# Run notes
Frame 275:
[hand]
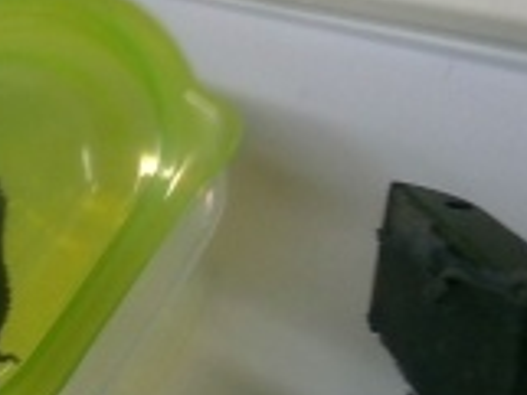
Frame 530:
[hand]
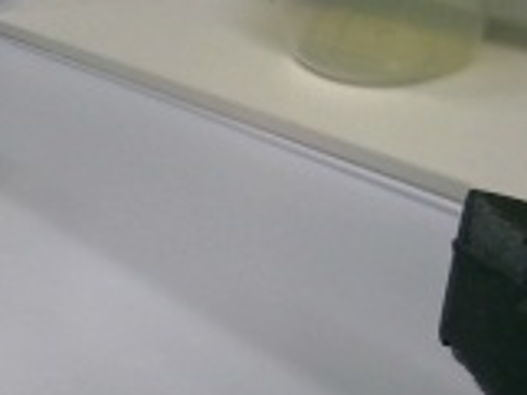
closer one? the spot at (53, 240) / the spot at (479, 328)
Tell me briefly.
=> The spot at (479, 328) is the nearer one.
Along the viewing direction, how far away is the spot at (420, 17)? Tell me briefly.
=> 264mm, roughly.
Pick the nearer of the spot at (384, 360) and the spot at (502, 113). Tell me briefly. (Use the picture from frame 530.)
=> The spot at (384, 360).
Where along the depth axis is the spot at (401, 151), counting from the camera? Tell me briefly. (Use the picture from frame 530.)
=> Roughly 262mm from the viewpoint.
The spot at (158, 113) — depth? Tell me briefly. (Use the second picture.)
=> Depth: 318mm.
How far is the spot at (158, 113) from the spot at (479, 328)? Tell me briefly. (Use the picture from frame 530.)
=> Around 239mm, point to point.
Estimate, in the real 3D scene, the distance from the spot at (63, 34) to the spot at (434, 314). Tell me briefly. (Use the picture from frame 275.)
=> That's roughly 88mm.
